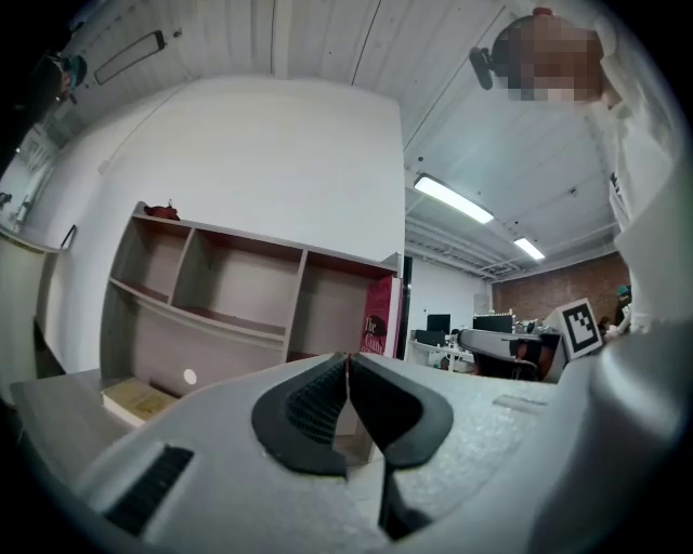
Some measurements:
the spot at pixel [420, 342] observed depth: 295.9 centimeters
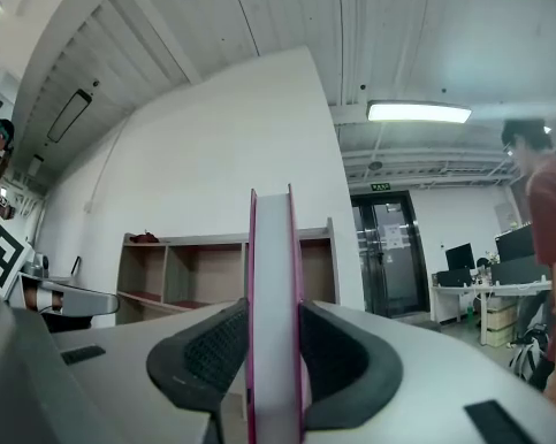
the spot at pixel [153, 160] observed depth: 95.2 centimeters
